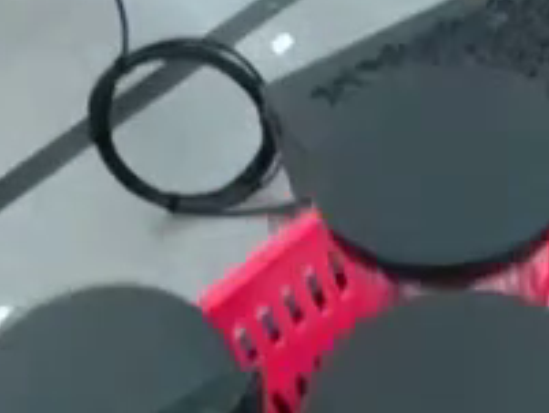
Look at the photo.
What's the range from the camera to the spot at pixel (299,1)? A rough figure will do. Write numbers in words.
One hundred seventy-two centimetres.

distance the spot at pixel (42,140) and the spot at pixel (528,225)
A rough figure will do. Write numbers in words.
One hundred fifty-three centimetres.

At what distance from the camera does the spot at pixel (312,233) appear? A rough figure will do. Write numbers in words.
Twenty centimetres.

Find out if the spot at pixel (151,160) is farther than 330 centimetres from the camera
Nope.

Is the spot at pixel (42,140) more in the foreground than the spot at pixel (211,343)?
Nope.

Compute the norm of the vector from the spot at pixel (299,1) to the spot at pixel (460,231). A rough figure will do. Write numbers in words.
One hundred sixty-four centimetres.

